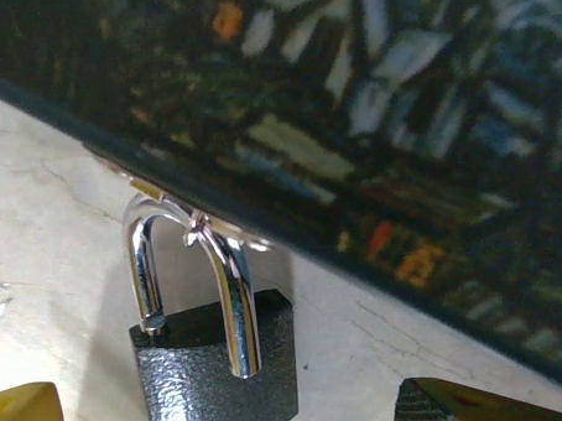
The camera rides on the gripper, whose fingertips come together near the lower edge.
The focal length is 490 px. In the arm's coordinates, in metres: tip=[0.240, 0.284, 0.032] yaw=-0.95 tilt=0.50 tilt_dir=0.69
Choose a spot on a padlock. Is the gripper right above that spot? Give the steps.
Padlock: pixel (216, 363)
Spot straight below the gripper: (230, 399)
Error right in the picture: about -0.003 m
Error up in the picture: about 0.008 m
Picture right, in the arm's axes = (cos(yaw), sin(yaw)) = (cos(-0.95), sin(-0.95)) = (0.582, -0.813)
Picture up, in the arm's axes = (-sin(yaw), cos(yaw)) = (0.813, 0.582)
Move = error right * picture right + error up * picture up = -0.003 * (0.582, -0.813) + 0.008 * (0.813, 0.582) = (0.005, 0.007) m
Target = tip + move = (0.240, 0.284) + (0.005, 0.007) = (0.245, 0.291) m
Distance to move = sqrt(0.005^2 + 0.007^2) = 0.009 m
Lined up (within 0.02 m)? 0.009 < 0.02, so yes
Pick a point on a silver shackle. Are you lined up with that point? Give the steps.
Silver shackle: pixel (138, 224)
Spot straight below the gripper: (230, 399)
Error right in the picture: about -0.017 m
Error up in the picture: about 0.036 m
Picture right, in the arm's axes = (cos(yaw), sin(yaw)) = (cos(-0.95), sin(-0.95)) = (0.582, -0.813)
Picture up, in the arm's axes = (-sin(yaw), cos(yaw)) = (0.813, 0.582)
Move = error right * picture right + error up * picture up = -0.017 * (0.582, -0.813) + 0.036 * (0.813, 0.582) = (0.019, 0.035) m
Target = tip + move = (0.240, 0.284) + (0.019, 0.035) = (0.259, 0.319) m
Distance to move = sqrt(0.019^2 + 0.035^2) = 0.040 m
Lined up (within 0.02 m)? 0.040 >= 0.02, so no
